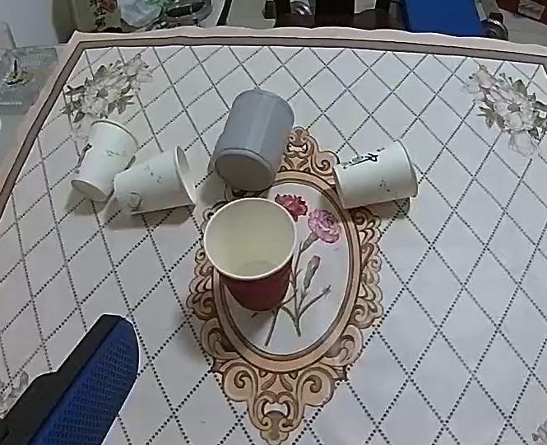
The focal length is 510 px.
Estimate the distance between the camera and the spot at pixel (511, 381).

46.5 cm

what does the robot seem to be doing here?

it looks like it's getting ready to pick up or sort things on a table.

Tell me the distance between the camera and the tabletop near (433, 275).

54.4 cm

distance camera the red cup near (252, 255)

46.7 cm

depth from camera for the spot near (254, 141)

57.6 cm

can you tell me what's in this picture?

several cups, some tipped over, sit on a patterned tablecloth with a flower design in the middle, and a blue and black gripper part shows at the lower left.

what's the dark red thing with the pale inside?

an upright cup

